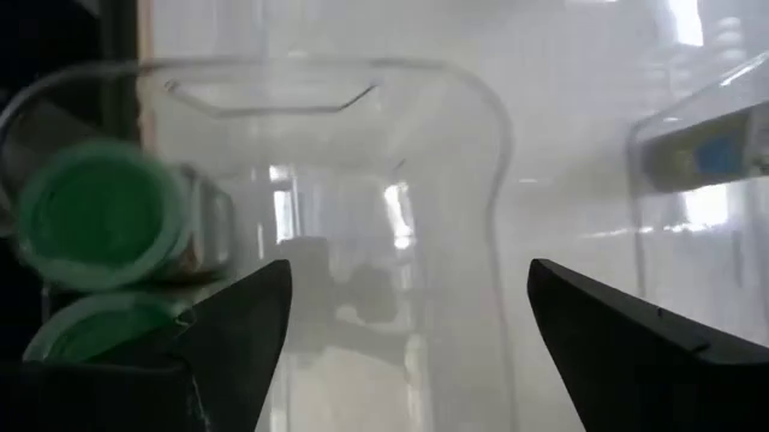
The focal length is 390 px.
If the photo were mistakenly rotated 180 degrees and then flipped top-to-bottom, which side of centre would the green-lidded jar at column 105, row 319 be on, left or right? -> right
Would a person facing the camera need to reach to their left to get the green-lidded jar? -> no
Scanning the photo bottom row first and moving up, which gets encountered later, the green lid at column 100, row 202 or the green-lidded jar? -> the green lid
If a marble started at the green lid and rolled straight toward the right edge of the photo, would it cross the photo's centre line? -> yes
